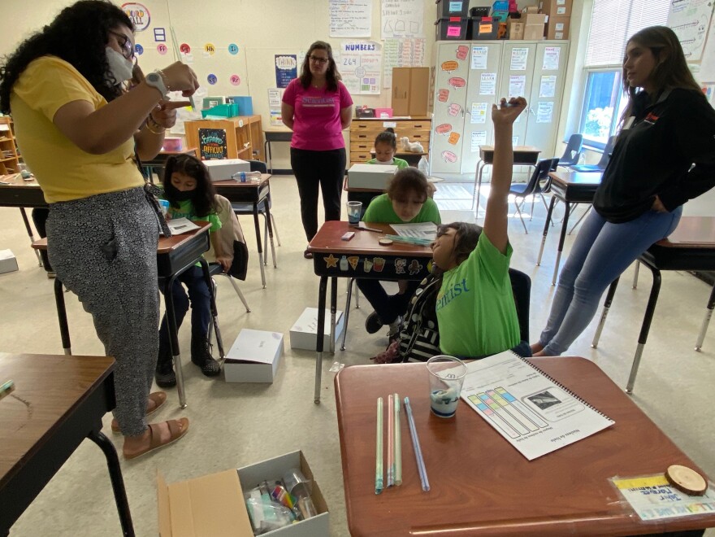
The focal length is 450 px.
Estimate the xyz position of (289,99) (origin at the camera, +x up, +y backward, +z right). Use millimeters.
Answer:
(1215, -3268, -489)

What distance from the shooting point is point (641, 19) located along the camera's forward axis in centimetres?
470

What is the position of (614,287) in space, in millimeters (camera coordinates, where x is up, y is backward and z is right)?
(-98, -2316, 1314)

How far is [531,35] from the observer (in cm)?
591

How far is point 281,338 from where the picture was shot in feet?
7.57

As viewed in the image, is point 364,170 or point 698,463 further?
point 364,170

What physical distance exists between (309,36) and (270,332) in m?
5.51

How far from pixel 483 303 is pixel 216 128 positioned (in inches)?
214

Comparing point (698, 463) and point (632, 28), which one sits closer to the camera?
point (698, 463)

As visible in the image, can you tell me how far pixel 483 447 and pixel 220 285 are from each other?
2.72 metres

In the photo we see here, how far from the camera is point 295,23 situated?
645cm

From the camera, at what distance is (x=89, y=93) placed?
118 centimetres

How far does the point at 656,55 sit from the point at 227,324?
2426 millimetres

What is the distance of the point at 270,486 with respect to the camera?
4.45 feet

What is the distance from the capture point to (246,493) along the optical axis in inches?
51.7

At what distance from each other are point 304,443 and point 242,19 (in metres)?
6.45

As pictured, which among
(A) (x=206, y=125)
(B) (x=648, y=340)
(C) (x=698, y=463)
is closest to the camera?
(C) (x=698, y=463)

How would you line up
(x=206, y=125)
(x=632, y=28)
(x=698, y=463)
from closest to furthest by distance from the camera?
(x=698, y=463) → (x=632, y=28) → (x=206, y=125)

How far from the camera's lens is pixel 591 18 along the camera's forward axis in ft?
18.6

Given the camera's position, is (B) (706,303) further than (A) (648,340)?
Yes

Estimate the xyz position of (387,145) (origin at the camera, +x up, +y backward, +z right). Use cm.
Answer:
(87, -321, 22)

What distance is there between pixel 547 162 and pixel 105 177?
3.87 m

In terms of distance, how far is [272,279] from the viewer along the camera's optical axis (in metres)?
3.31
